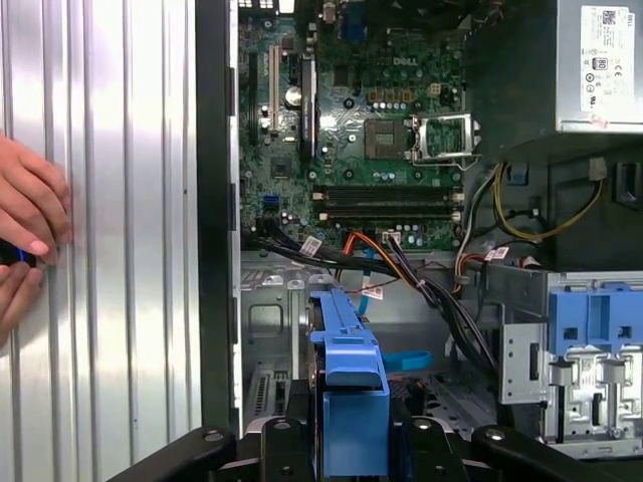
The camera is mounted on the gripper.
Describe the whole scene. An open desktop computer case shows a green circuit board, a metal power supply and bundles of cables. A black gripper at the bottom holds a part with a blue plastic frame over the case. On the left, a person's hands rest over a ridged silver metal surface.
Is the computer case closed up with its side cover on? No, it's open.
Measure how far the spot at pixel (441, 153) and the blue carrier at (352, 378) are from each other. About 34.5cm.
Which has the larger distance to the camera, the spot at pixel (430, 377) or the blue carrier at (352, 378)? It's the spot at pixel (430, 377).
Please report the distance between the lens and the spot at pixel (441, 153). I'd say 41.8cm.
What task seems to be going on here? A gripper seems to be fitting a part into an open desktop computer or taking one out.
